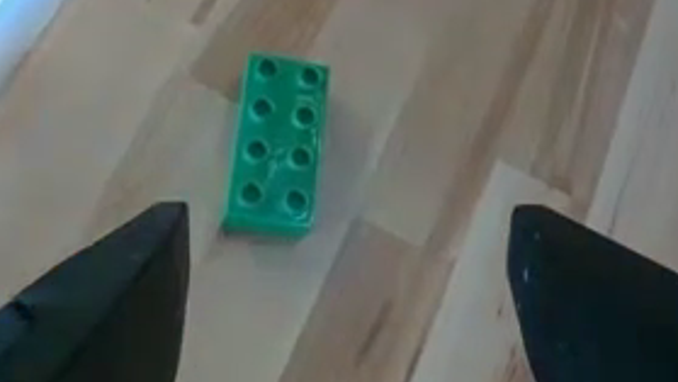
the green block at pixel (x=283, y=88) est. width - 31 millimetres
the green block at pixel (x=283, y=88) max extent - 65 millimetres
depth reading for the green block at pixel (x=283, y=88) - 294 millimetres
